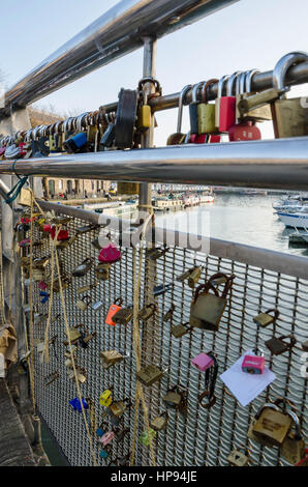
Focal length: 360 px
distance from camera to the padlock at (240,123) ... 18 in
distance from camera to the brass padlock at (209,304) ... 21 in
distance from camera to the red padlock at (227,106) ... 18 in
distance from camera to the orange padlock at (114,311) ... 31 in
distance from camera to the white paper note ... 20 in
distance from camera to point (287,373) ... 23 in
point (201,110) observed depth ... 20 in
